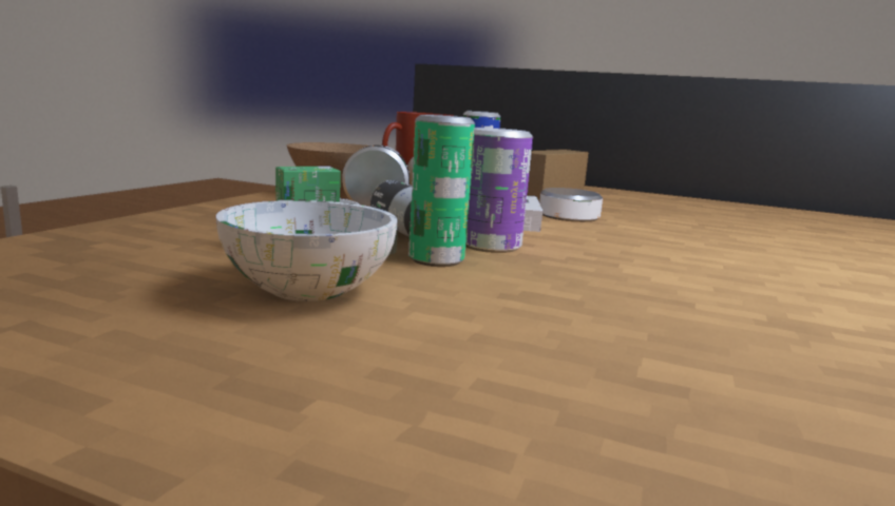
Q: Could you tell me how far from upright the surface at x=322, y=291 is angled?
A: 49°.
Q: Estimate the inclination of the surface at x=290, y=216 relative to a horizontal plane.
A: 80°.
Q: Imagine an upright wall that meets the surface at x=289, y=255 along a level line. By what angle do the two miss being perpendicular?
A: 79°.
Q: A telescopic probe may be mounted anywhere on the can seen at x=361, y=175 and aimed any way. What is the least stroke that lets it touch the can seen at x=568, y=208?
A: 185 mm.
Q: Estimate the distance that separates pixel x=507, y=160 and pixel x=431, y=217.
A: 108 mm.
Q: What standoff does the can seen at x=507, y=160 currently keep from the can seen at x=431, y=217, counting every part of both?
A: 33 mm.
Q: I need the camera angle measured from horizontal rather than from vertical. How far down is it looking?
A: 14°.
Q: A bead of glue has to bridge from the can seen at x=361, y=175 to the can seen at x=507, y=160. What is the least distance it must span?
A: 145 mm.
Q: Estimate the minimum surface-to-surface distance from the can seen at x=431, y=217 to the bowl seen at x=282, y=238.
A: 54 mm.
